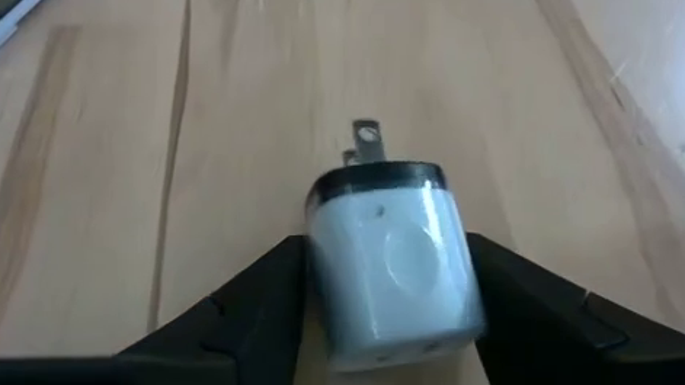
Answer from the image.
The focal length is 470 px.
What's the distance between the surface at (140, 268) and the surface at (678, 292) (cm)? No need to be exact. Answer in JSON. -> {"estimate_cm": 13}
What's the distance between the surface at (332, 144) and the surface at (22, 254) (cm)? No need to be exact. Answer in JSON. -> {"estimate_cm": 8}
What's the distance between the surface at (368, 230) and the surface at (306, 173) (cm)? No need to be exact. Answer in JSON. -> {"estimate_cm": 5}
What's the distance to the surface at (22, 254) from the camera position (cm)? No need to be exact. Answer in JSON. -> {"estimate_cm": 12}
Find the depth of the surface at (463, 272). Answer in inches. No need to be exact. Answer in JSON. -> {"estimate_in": 3}
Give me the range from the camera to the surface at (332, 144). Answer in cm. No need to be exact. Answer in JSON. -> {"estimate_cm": 13}
